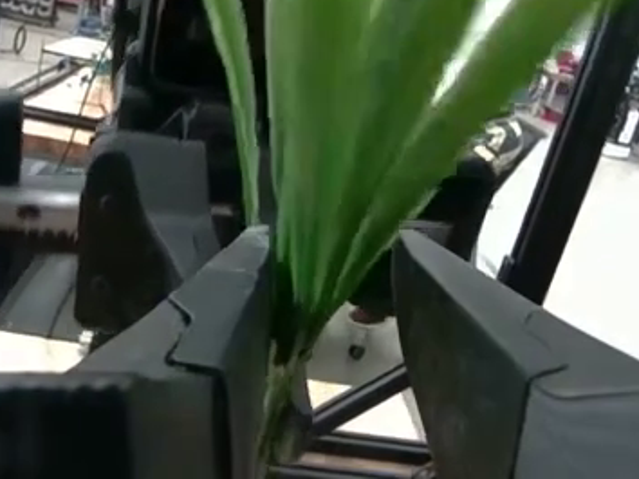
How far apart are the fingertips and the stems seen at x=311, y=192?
My estimate: 2.6 centimetres.
